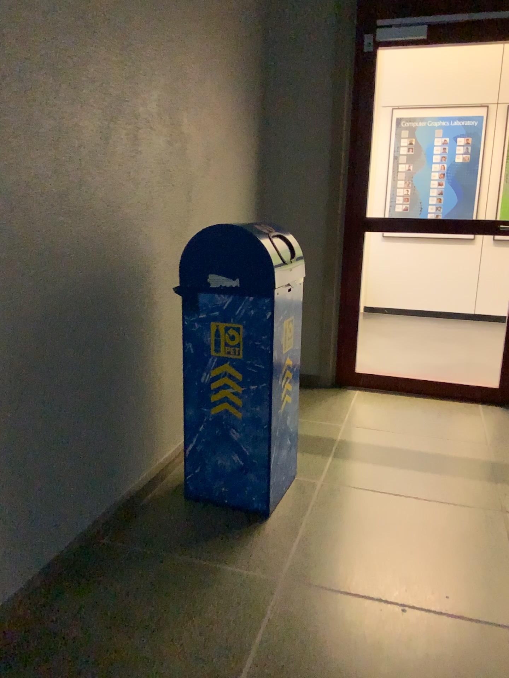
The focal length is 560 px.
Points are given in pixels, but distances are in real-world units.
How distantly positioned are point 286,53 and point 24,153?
2.35 m

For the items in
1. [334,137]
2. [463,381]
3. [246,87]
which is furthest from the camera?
[463,381]

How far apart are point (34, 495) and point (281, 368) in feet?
3.28

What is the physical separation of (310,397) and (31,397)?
214 centimetres

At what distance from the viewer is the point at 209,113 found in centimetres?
264

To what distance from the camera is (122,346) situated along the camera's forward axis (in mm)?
2082

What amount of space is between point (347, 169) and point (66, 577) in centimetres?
269

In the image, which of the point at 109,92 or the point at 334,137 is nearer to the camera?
the point at 109,92

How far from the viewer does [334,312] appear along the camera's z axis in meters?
3.61

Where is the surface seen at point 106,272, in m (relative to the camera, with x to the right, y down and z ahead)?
(-0.50, -0.20, 1.92)

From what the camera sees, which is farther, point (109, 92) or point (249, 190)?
point (249, 190)

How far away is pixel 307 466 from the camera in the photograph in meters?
2.55

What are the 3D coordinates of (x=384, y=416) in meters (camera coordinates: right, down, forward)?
(0.74, 0.48, 3.18)

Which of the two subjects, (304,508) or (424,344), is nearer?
(304,508)

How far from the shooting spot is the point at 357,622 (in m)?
1.60

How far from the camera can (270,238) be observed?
205 cm

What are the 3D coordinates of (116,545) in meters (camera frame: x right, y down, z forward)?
(-0.47, 0.73, 1.93)

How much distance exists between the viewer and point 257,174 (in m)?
3.52

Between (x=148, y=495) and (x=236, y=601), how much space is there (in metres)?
0.70

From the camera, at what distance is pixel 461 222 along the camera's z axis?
11.1 feet

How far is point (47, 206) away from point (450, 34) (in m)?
2.62

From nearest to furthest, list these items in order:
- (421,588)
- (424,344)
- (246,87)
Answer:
(421,588), (246,87), (424,344)

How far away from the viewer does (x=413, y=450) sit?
2736mm
